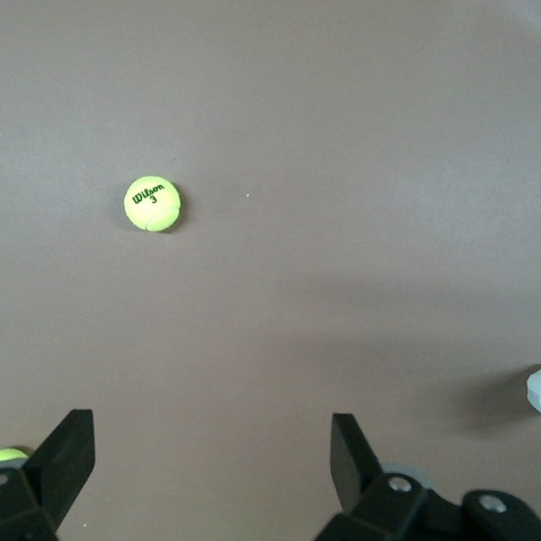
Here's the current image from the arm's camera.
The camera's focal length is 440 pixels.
### Up-down offset from the TCP line to the ball at (152, 203), per the wrist camera? Measure in centimeters. A rough figure will do.
12 centimeters up

### Checking alignment with the ball at (152, 203): does the arm go left or right?
Left

### How far is the ball at (152, 203) in front of your fingers, counting only the gripper's forward direction? Measure in centimeters. A rough figure will do.
37 centimeters

